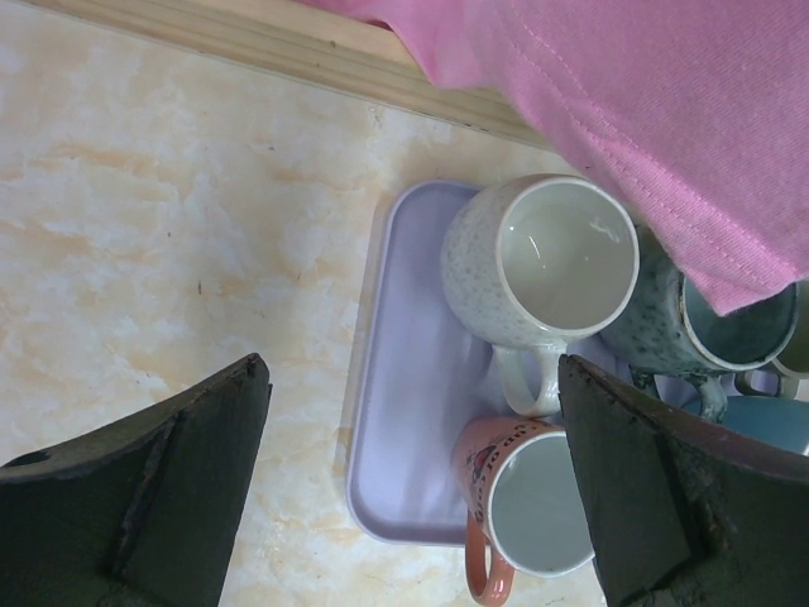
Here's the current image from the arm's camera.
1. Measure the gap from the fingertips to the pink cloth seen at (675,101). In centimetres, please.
Distance is 9.5 cm.
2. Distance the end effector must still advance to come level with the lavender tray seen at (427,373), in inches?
About 3.3 in along the axis.
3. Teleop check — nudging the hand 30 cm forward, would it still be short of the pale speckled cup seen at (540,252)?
No
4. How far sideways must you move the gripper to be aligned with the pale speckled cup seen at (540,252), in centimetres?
Close to 7.7 cm right.
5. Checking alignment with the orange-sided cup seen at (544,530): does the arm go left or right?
Right.
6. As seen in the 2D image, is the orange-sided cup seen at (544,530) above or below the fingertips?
The orange-sided cup seen at (544,530) appears below the fingertips in the 2D image.
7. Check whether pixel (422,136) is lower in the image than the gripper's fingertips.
No.
